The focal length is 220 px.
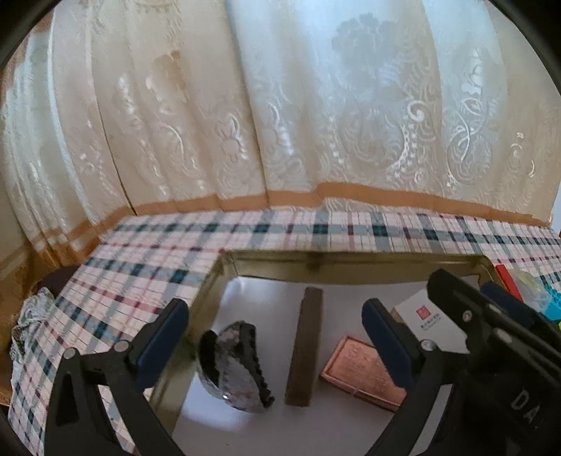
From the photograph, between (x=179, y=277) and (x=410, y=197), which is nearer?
(x=179, y=277)

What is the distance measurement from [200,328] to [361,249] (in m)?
0.20

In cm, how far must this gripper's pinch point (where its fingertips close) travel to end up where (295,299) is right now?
7.3

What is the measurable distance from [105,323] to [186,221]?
0.739 ft

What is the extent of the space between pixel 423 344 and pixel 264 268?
0.17m

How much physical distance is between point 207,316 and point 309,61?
327mm

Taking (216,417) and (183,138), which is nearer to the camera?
(216,417)

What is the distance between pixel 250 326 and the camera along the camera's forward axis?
6.20 inches

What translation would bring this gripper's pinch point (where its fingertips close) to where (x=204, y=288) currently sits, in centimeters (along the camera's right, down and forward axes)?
(-5.9, 0.7, 4.3)

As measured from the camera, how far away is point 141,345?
2.47 inches

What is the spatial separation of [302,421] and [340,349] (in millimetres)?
62

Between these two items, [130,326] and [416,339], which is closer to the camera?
[416,339]

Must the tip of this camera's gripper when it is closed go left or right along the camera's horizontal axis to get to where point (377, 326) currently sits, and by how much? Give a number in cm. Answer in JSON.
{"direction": "right", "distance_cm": 4.7}

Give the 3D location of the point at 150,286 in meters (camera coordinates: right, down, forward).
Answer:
(-0.161, 0.060, 0.242)

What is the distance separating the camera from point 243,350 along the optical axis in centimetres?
13.6

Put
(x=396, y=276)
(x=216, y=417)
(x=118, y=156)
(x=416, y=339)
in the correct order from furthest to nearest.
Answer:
(x=118, y=156) → (x=396, y=276) → (x=216, y=417) → (x=416, y=339)

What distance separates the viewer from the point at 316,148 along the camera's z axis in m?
0.29

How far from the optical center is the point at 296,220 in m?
0.32

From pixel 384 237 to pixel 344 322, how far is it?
14.5 cm

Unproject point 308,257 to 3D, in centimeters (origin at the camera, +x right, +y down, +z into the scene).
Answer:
(3.1, 1.6, 19.4)

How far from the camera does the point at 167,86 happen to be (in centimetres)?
23.4

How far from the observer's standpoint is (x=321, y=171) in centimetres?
31.0

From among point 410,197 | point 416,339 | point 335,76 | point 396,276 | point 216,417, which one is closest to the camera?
point 416,339

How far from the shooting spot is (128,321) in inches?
7.82

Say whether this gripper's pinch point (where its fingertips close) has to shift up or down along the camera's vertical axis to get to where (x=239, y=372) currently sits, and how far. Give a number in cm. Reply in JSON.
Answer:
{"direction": "down", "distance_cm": 5.2}

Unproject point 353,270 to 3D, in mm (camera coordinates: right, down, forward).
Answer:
(76, 29, 193)

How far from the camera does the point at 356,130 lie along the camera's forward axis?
10.16 inches
